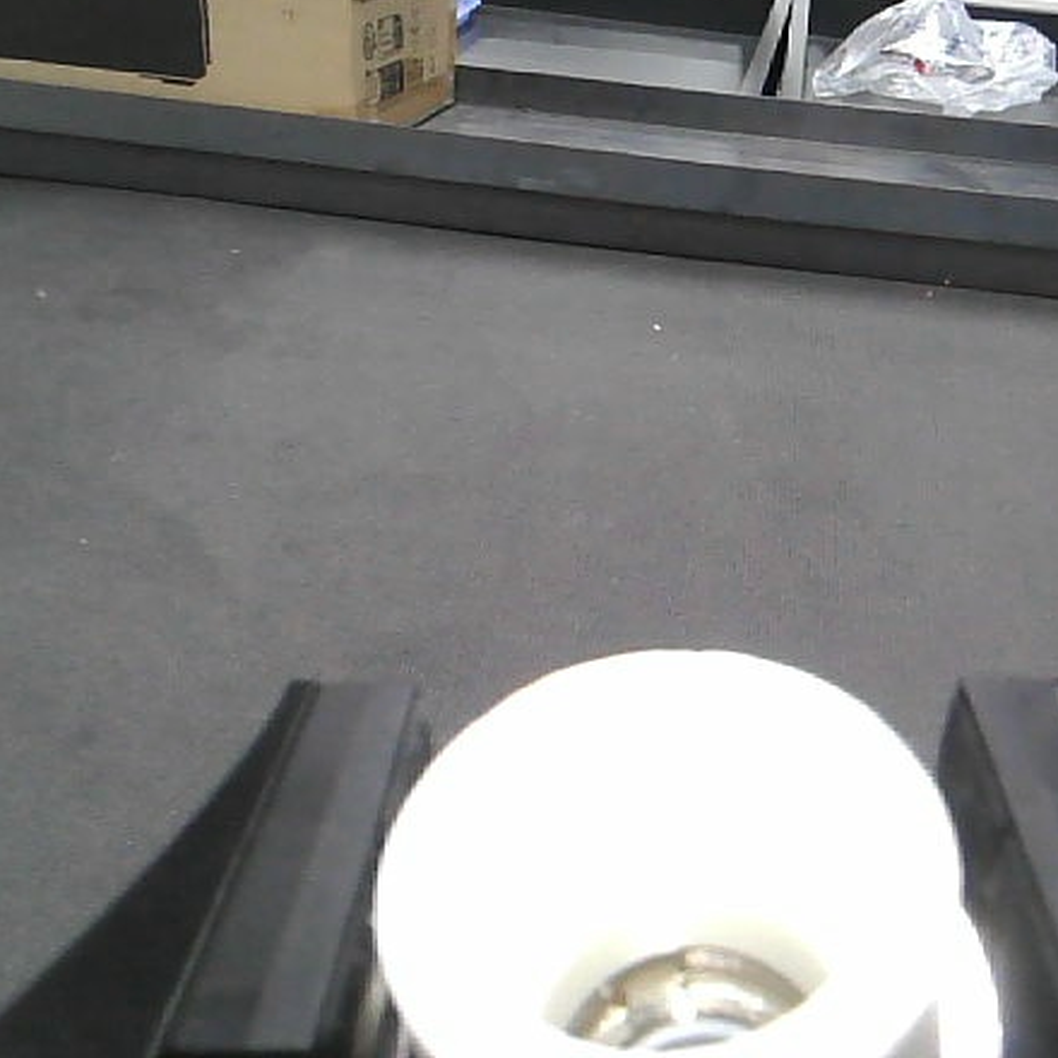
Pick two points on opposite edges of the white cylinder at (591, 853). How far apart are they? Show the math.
Physical span ≈ 4.7 cm
Opposite edges: (383, 853), (958, 853)
Span in pixels = 958 - 383 = 575 px
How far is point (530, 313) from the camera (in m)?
0.838
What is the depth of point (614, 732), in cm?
12.8
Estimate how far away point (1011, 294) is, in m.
0.920
